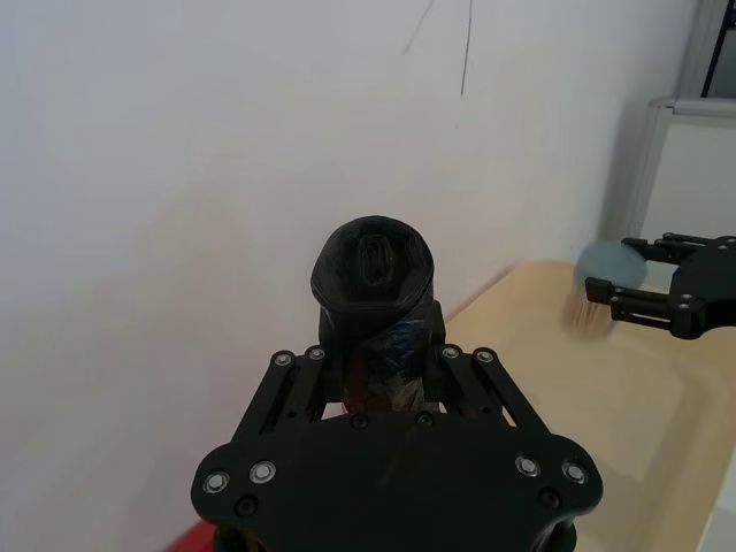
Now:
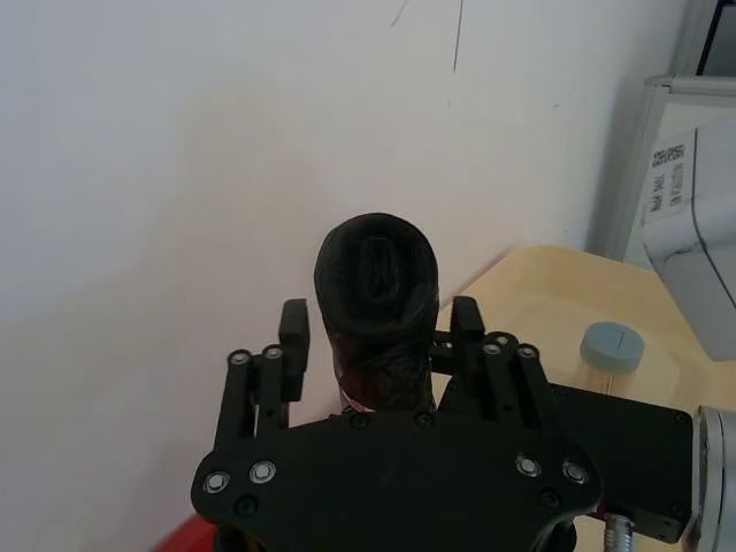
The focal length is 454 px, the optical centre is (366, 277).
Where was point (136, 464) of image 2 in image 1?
[146, 466]
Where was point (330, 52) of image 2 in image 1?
[342, 74]
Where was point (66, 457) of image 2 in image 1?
[81, 456]
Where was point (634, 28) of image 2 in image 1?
[638, 50]
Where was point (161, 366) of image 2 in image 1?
[174, 371]
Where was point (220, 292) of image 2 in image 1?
[232, 301]
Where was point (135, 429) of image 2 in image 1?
[147, 432]
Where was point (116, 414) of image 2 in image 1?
[130, 416]
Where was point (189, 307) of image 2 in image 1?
[202, 315]
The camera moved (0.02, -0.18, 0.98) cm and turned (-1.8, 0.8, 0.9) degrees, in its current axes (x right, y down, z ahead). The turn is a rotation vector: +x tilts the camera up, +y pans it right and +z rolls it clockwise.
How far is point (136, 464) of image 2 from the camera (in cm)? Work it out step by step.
Match in image 1: (146, 466)
Lens distortion: small
Corrected for the turn = (146, 466) rotated by (1.8, -0.8, -0.9) degrees = (144, 454)
Disparity in y = 454 - 464 = -10 px
Pixels from centre = 454 - 277 = 177 px
Depth = (focal length * move down - pixels from centre * move ahead) / disparity = (454 * (-0.18) - 177 * 0.98) / (-10) = (-81.72 - 173.46) / (-10) = -255.18 / (-10) = 25.5 cm
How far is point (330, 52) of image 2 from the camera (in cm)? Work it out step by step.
Match in image 1: (342, 74)
Lens distortion: small
Corrected for the turn = (342, 74) rotated by (1.8, -0.8, -0.9) degrees = (332, 57)
Disparity in y = 57 - 52 = 5 px, too small to triangulate
Depth by eye ~ 27.8 cm
